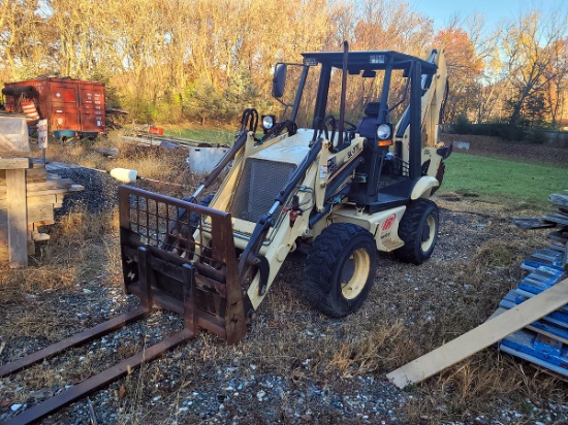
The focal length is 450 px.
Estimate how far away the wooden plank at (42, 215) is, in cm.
549.6
